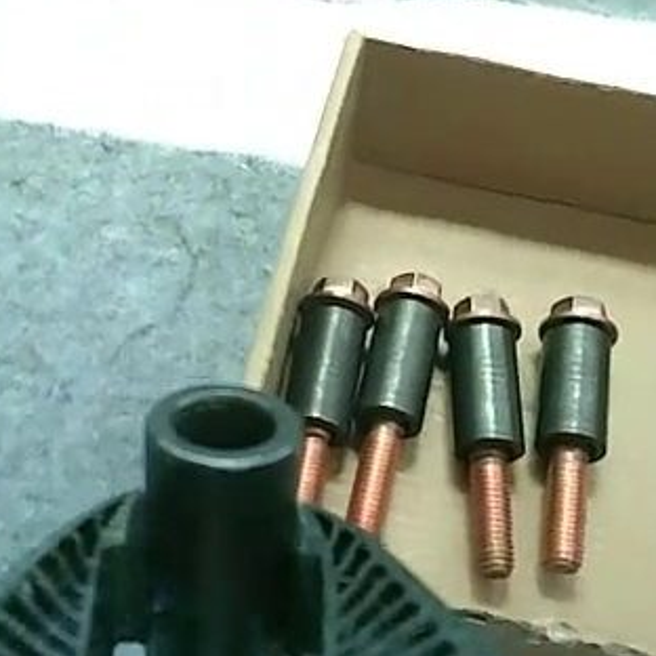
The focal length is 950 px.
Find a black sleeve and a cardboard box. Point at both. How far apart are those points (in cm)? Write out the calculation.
Black sleeve: at (219, 514), depth ≈ 10.6 cm
Cardboard box: at (581, 156), depth ≈ 28.2 cm
Offset across the image ≈ 12.4 cm
Depth offset = 28.2 − 10.6 = 17.6 cm
Distance = √(offset across the image² + depth offset²) = √(12.4² + 17.6²) = 21.5 cm
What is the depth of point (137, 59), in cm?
32.7
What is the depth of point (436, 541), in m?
0.239
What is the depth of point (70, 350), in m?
0.264
